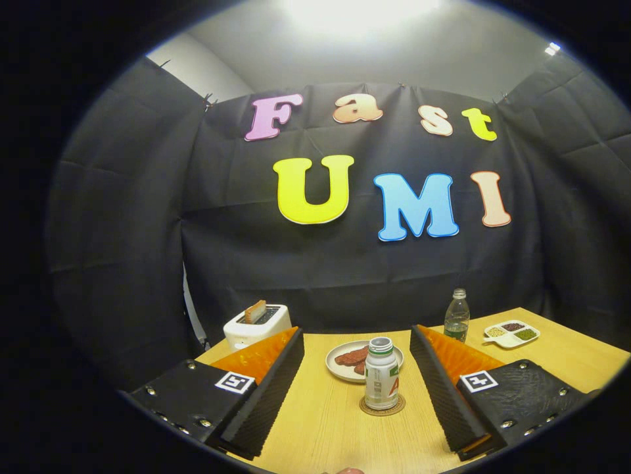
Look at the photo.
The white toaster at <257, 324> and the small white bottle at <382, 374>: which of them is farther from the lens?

The white toaster.

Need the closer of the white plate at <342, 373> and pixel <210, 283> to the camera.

The white plate at <342, 373>.

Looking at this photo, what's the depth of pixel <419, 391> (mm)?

Approx. 293 mm.

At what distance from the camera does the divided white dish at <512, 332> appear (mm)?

Approx. 360 mm.

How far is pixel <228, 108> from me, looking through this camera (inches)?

Approx. 35.8 in.

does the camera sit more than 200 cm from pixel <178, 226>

No.

